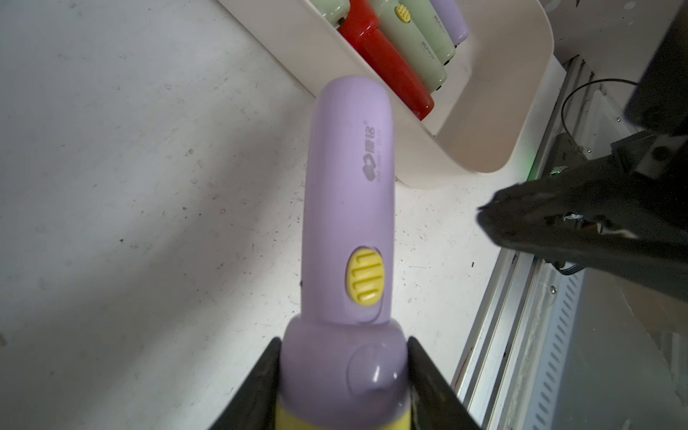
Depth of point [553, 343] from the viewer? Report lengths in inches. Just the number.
11.2
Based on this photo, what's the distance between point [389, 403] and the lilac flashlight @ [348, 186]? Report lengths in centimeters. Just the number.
6.3
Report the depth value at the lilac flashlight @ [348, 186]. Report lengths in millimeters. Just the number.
83
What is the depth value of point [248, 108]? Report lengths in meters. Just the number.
0.204
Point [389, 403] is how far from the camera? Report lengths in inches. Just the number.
2.8
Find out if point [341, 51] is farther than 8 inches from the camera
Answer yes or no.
no
